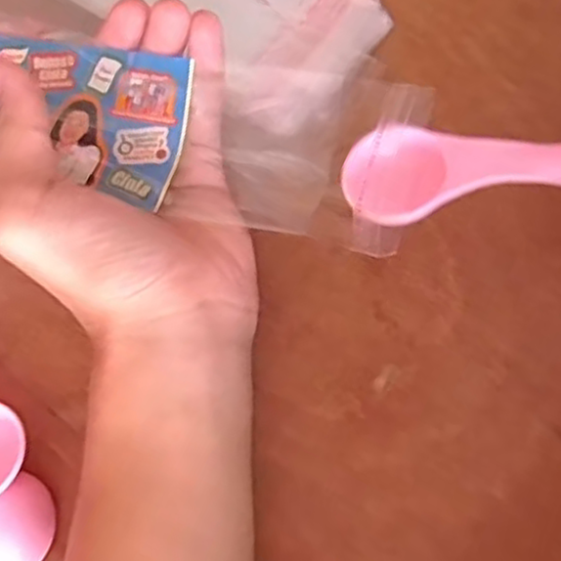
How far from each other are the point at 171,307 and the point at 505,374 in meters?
0.13

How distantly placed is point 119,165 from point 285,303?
8.4cm

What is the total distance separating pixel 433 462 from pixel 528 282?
0.08 meters

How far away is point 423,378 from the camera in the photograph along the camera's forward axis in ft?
0.90

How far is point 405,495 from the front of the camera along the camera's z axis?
0.859 ft

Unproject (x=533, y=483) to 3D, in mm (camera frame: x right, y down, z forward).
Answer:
(92, 73, 261)

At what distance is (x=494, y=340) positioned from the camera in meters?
0.28

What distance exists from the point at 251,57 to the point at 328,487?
181mm

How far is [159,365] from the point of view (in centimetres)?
22.5

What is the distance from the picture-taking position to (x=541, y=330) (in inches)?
10.92

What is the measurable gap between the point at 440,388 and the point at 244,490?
3.34 inches

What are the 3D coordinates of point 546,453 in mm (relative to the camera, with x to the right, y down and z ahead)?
(98, 63, 263)

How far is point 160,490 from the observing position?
216 millimetres

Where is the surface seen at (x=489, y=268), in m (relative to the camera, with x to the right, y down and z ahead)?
(0.085, -0.005, 0.285)

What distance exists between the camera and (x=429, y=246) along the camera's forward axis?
287mm

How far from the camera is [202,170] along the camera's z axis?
0.881ft

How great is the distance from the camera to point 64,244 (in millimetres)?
219
